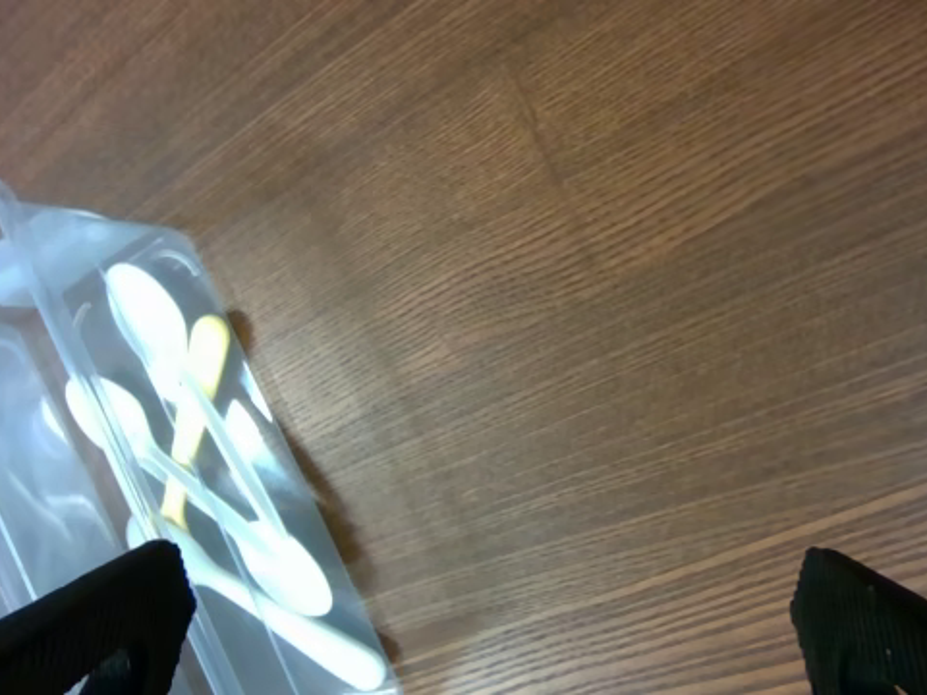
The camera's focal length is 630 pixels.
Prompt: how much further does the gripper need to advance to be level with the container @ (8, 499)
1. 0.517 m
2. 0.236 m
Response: 2.

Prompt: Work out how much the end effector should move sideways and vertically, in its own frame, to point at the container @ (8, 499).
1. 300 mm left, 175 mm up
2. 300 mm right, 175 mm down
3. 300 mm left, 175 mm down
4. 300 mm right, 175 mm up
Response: 3.

